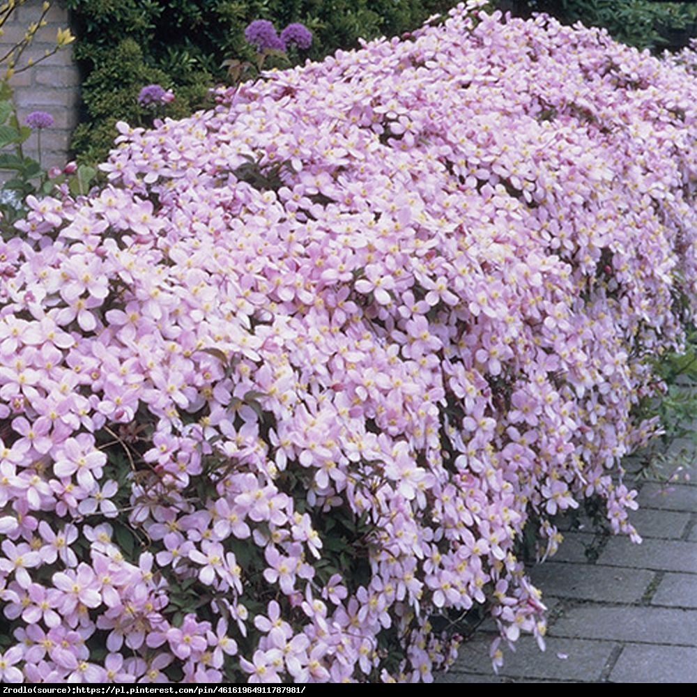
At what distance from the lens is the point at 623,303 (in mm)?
3996

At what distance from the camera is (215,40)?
655cm

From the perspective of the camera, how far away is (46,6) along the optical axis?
10.1 feet

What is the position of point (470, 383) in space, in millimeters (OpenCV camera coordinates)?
(277, 78, 3014)

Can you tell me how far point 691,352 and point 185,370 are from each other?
2699 millimetres

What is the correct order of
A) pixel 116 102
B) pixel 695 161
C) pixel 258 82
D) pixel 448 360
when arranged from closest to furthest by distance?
pixel 448 360
pixel 258 82
pixel 695 161
pixel 116 102

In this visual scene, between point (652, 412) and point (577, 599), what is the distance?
0.89 m

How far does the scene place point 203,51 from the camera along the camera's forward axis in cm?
663

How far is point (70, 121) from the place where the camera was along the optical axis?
6312mm

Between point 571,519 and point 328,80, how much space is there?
67.7 inches

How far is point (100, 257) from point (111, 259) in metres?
0.12

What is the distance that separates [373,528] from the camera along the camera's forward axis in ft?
8.04

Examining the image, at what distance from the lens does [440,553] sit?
9.25ft

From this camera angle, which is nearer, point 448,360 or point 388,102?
point 448,360

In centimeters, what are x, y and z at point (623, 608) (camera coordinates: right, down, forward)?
(74, 70, 355)

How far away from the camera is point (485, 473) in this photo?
2965mm

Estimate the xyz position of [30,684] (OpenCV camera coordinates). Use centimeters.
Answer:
(-48, 51, 202)

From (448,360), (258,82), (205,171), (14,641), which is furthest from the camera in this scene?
(258,82)

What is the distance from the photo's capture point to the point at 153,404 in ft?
7.39

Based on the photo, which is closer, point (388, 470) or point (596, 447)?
point (388, 470)

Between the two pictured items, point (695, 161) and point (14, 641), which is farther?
point (695, 161)

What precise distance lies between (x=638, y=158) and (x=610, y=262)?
0.67m

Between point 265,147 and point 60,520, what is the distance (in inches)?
62.1
